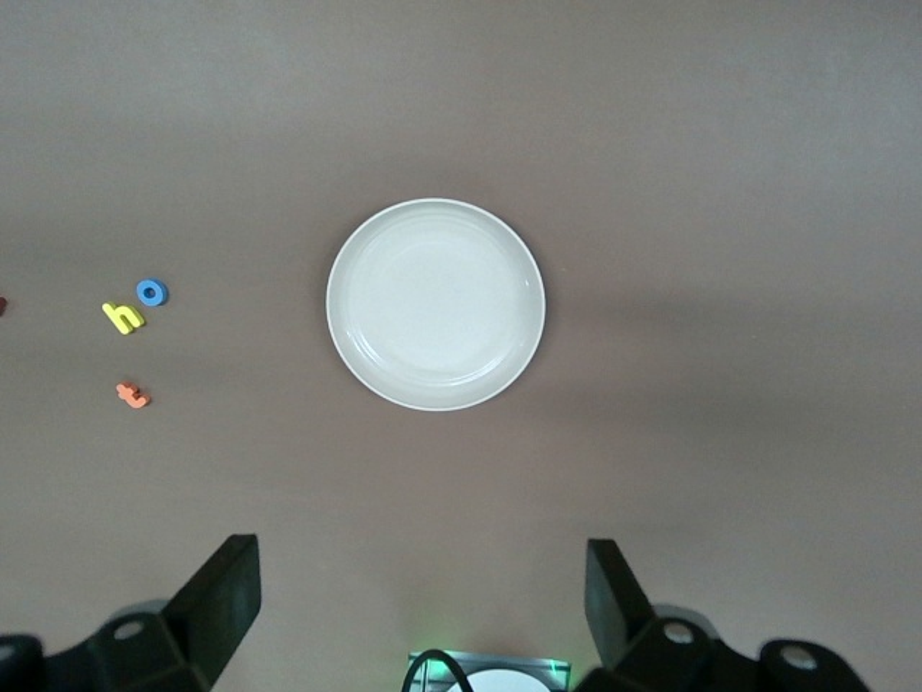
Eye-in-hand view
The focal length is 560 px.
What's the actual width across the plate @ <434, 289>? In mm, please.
Something like 197 mm.
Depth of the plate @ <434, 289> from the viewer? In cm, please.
52 cm or so.
